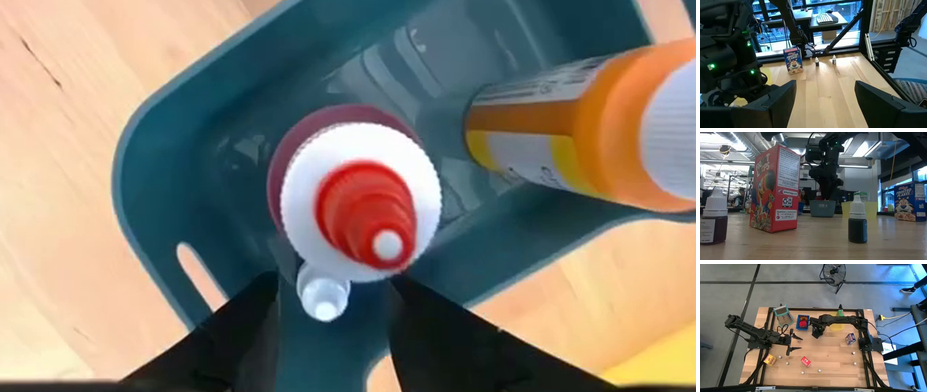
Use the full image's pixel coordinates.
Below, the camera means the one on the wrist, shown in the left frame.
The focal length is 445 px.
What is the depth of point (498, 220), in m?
0.162
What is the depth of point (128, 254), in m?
0.179
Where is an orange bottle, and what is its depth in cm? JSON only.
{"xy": [599, 124], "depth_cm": 9.2}
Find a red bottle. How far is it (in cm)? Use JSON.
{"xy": [359, 199], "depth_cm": 6.0}
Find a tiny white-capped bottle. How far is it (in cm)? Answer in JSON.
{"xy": [322, 298], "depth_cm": 13.3}
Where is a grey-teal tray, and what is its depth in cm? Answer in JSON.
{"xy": [188, 152], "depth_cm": 15.2}
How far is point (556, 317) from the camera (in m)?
0.181
